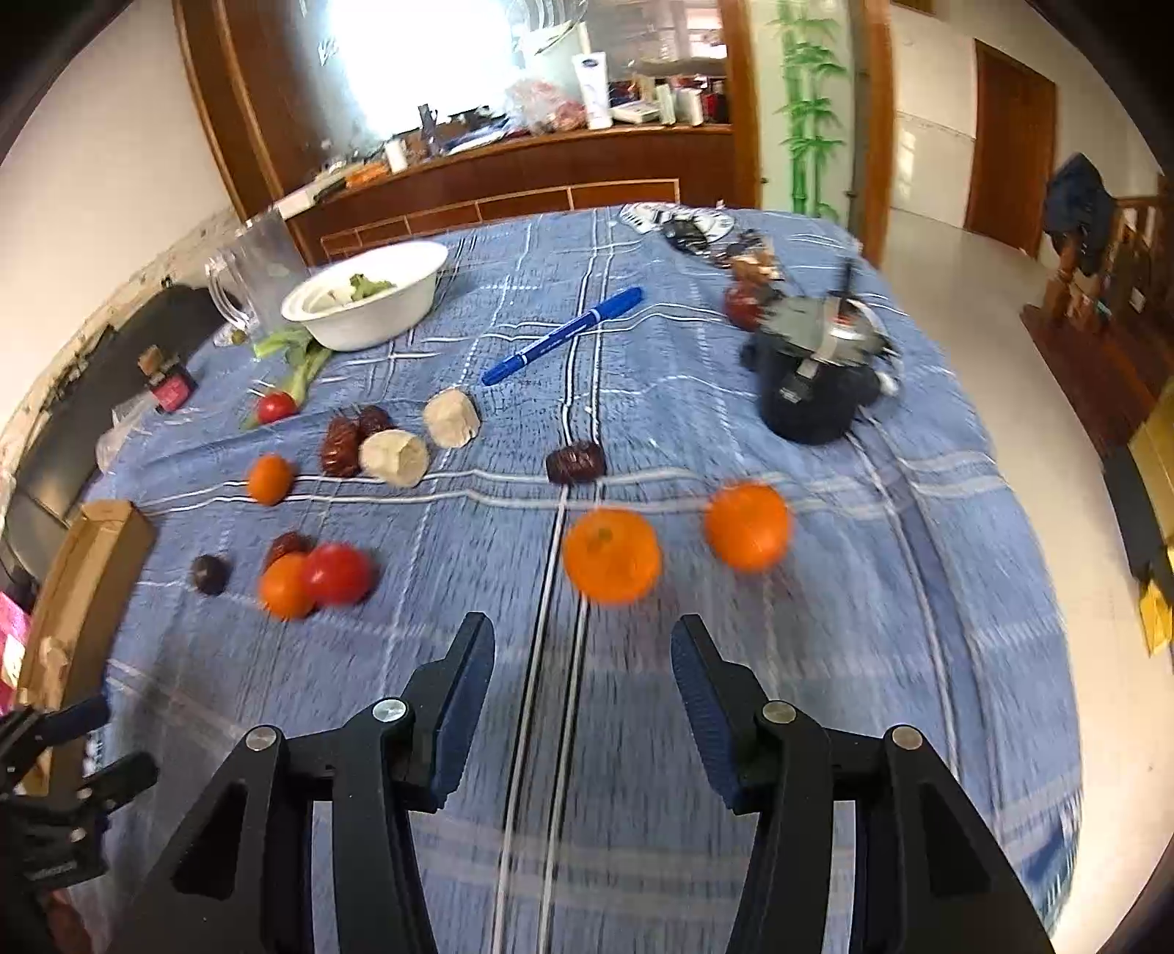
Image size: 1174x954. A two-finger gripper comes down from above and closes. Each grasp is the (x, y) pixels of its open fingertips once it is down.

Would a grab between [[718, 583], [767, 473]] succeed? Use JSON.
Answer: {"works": false, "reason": "blocked"}

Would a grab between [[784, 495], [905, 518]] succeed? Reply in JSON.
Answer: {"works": false, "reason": "misses"}

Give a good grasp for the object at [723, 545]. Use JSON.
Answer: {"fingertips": [[677, 520], [810, 556]]}

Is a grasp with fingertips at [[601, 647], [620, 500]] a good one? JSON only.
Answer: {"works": true}

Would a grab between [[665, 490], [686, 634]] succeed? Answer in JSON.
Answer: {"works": false, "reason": "slips"}

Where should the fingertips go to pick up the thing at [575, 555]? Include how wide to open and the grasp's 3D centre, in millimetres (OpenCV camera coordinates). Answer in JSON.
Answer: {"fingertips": [[542, 583], [685, 552]], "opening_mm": 56, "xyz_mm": [13, 24, 170]}

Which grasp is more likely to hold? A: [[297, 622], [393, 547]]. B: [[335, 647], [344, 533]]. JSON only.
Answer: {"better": "B", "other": "finger_hits_object"}

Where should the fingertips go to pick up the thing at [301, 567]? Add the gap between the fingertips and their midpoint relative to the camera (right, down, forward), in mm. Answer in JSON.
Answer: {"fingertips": [[277, 663], [354, 526]], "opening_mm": 79, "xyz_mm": [-126, 41, 186]}

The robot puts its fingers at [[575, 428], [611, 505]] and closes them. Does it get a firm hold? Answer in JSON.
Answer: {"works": true}

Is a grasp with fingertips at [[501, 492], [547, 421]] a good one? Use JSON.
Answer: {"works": false, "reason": "misses"}

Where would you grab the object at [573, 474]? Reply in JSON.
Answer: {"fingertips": [[555, 507], [598, 431]]}

